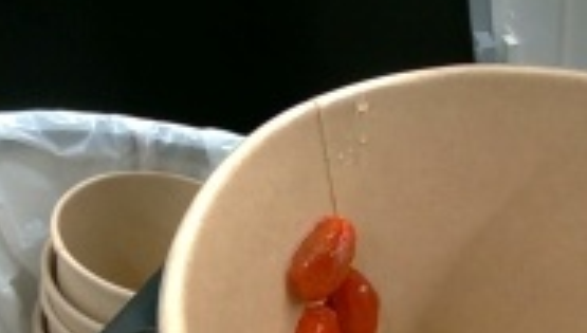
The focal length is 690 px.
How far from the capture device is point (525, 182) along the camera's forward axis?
109 millimetres

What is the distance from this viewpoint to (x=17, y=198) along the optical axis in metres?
0.27

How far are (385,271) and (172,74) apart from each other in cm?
83.4

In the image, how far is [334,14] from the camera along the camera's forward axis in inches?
36.41

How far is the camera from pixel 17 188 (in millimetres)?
264

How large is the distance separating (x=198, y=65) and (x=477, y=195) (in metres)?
0.84

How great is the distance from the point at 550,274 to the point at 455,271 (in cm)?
1.7

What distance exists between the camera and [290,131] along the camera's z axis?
93 mm

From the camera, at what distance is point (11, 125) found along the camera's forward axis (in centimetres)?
25.6

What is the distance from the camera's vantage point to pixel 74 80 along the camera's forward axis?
0.91 metres

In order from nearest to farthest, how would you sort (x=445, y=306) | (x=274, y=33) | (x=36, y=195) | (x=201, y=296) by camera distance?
(x=201, y=296), (x=445, y=306), (x=36, y=195), (x=274, y=33)

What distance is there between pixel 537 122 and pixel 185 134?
7.70 inches

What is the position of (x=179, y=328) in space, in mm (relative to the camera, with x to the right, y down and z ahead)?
(-11, 15, 68)

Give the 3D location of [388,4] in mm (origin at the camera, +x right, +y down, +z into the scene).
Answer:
(129, -216, 930)

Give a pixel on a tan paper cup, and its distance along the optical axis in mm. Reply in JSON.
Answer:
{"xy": [531, 325], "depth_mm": 124}

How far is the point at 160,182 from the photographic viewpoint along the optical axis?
0.932ft

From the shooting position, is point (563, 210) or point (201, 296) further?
point (563, 210)

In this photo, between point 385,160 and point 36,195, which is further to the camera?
point 36,195
